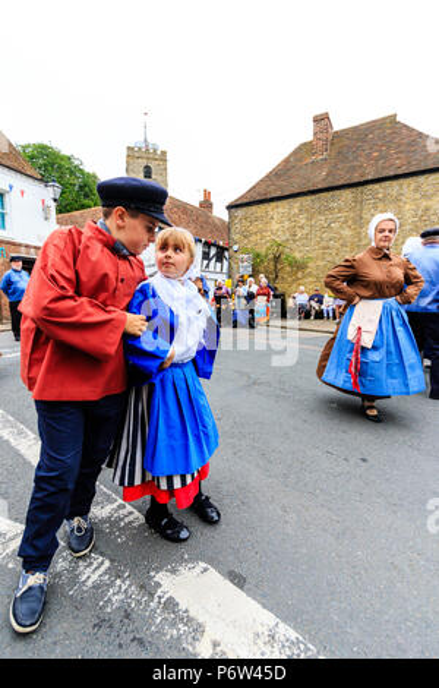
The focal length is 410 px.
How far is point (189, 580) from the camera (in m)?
1.450
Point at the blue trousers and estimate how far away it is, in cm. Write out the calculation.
Pixel: (66, 469)
Endpoints: (28, 570), (92, 401)
Apparent span = √((92 - 28)² + (570 - 401)²) = 181 px
Actual span ≈ 59.3 cm
Depth = focal length × actual span / apparent span = 410 × 59.3 / 181 = 134.3 cm
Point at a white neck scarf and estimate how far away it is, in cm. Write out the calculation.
Pixel: (183, 312)
Endpoints: (176, 278), (193, 356)
Apparent span = √((193 - 176)² + (356 - 278)²) = 80 px
Actual span ≈ 30.9 cm
Depth = focal length × actual span / apparent span = 410 × 30.9 / 80 = 158.4 cm
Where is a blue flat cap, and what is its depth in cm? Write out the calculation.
Pixel: (135, 196)
Endpoints: (97, 186), (164, 204)
Apparent span = √((164 - 97)² + (204 - 186)²) = 69 px
Actual span ≈ 23.3 cm
Depth = focal length × actual span / apparent span = 410 × 23.3 / 69 = 138.4 cm
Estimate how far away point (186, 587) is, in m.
1.417
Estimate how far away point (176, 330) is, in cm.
154.5
